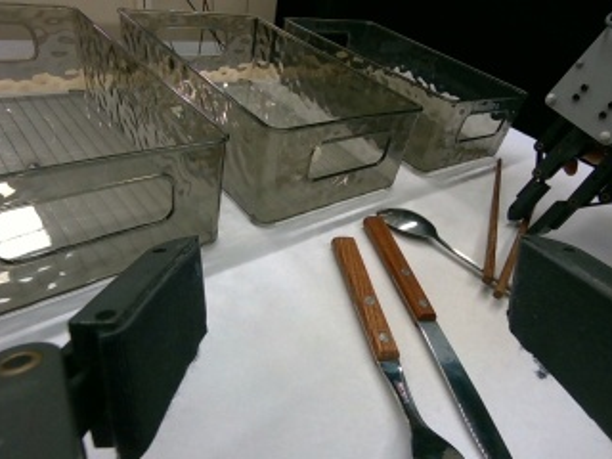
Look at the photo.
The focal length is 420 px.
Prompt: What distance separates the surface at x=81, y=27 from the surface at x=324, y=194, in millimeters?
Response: 263

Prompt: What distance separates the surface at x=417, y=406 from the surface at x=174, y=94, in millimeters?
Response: 232

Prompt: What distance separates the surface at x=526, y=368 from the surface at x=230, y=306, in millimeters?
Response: 177

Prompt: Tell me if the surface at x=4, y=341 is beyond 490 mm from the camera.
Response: no

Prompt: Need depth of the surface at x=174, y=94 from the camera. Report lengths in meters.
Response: 0.268

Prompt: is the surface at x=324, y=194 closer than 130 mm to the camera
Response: no

